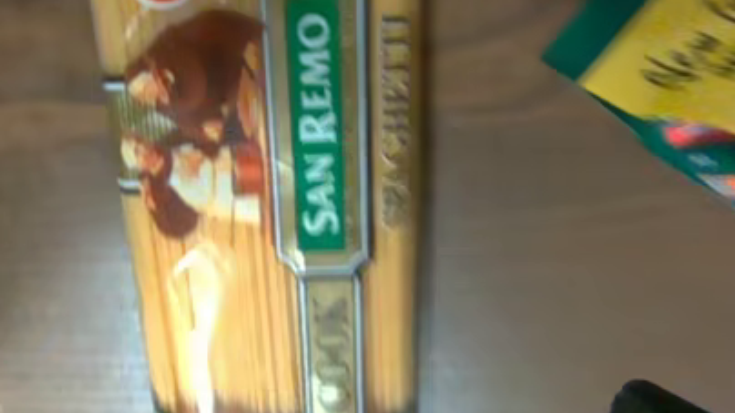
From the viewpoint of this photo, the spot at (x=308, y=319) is 164 millimeters away.
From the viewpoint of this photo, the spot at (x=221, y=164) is 152 millimeters away.
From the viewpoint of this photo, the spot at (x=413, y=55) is 157 millimeters away.
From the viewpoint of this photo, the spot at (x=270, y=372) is 169 millimeters away.
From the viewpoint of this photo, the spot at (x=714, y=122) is 124 millimeters away.
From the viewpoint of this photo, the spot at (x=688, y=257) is 184 millimeters away.
